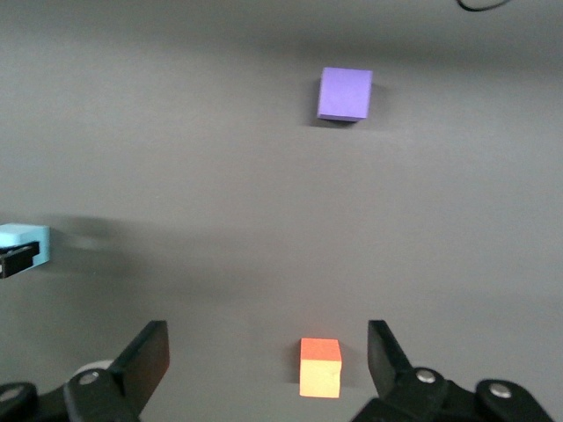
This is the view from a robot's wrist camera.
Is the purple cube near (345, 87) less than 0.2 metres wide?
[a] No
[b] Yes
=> b
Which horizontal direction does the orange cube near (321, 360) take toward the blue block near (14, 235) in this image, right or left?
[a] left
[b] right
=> a
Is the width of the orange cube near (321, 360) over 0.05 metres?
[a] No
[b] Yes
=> b
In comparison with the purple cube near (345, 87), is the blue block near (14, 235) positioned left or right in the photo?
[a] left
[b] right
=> a
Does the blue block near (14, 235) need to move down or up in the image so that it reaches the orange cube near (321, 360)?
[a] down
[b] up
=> a
